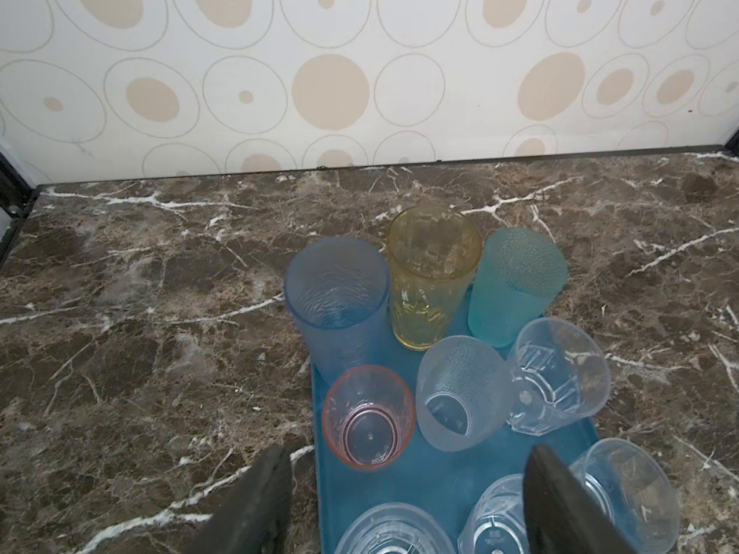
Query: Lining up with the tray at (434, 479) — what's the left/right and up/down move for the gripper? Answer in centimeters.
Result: 3.0 centimeters to the right, 24.8 centimeters down
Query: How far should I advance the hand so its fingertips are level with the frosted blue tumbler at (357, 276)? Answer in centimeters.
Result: Around 21.4 centimeters
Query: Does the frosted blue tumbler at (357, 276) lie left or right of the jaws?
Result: Left
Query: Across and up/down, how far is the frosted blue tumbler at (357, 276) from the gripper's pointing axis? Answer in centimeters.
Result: 3.5 centimeters to the left, 7.2 centimeters down
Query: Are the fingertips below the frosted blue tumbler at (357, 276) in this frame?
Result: Yes
